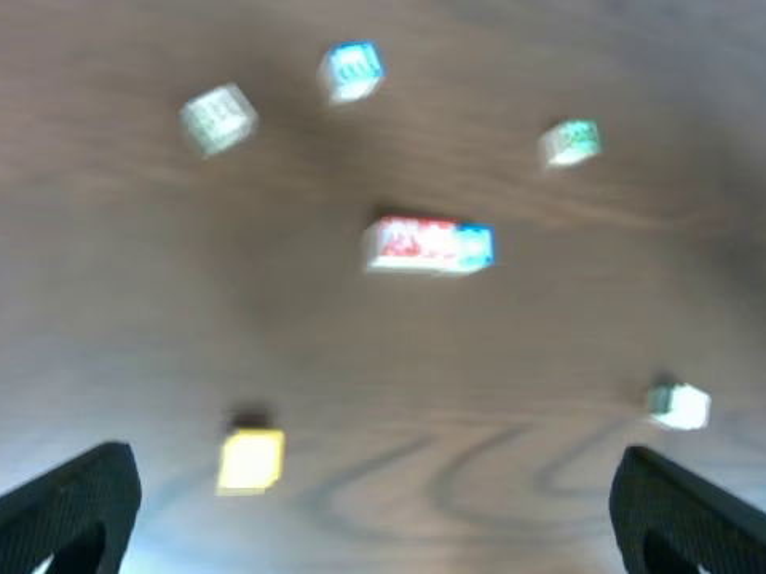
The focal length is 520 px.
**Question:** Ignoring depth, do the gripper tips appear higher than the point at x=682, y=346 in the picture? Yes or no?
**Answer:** No.

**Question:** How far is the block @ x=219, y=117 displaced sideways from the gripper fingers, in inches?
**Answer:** Maybe 4.1 in left.

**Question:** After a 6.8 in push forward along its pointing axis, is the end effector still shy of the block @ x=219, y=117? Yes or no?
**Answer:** Yes.

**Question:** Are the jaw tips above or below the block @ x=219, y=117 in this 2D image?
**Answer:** In the 2D image, the jaw tips are below the block @ x=219, y=117.

